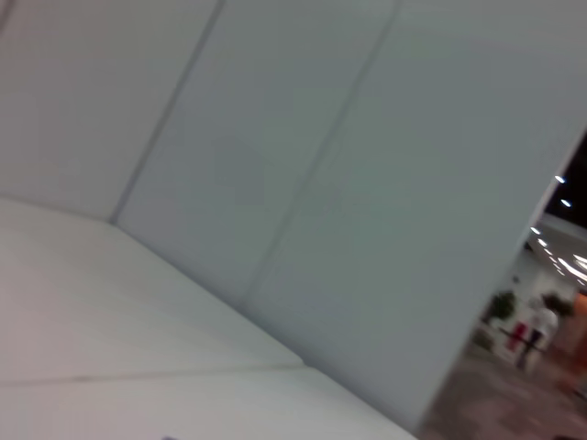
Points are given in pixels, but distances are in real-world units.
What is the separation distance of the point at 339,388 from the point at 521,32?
1.992 ft

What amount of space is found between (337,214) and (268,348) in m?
0.252

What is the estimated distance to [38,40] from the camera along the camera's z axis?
0.899m

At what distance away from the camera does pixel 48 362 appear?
54.4 centimetres

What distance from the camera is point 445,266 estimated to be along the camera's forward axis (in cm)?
85.9

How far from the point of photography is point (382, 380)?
0.878 m

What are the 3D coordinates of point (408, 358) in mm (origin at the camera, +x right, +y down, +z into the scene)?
(187, 210, 867)

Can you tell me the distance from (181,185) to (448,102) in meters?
0.526

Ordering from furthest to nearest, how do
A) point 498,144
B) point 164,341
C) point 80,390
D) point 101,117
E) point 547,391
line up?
1. point 547,391
2. point 101,117
3. point 498,144
4. point 164,341
5. point 80,390

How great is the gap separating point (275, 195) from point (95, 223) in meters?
0.403

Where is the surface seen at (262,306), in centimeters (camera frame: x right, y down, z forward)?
(-4.4, 14.9, 99.6)

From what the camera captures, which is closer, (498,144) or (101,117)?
(498,144)

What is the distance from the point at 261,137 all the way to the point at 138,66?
259 mm

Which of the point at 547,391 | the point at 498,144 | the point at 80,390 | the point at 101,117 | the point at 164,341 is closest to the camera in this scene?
the point at 80,390

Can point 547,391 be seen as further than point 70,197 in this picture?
Yes

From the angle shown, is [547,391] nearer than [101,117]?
No

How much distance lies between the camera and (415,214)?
34.87 inches

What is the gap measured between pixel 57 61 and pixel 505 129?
28.38 inches

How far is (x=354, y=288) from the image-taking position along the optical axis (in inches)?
36.29

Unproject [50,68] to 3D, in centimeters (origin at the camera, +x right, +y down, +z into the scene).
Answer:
(-39.0, -25.6, 93.1)

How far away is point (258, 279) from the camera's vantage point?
1.008m

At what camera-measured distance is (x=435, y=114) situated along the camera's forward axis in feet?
2.899

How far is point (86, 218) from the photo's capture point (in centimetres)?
113.0
